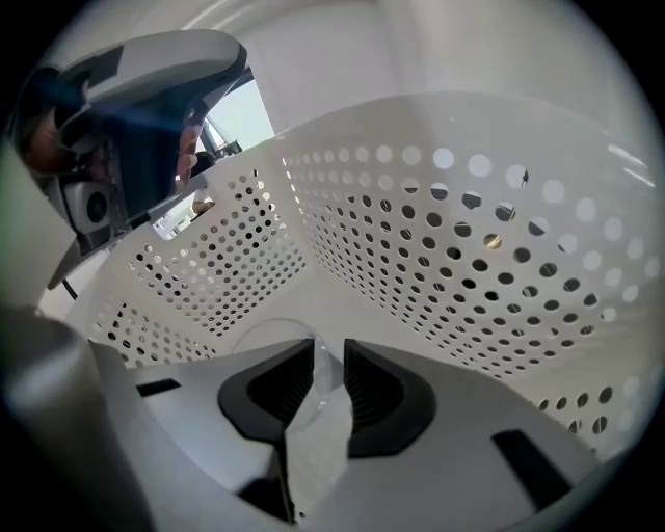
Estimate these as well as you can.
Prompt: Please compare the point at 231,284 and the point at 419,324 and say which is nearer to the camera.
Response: The point at 419,324

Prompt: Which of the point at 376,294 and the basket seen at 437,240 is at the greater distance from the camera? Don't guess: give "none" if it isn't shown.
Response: The point at 376,294

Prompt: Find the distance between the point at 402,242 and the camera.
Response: 10.9 cm

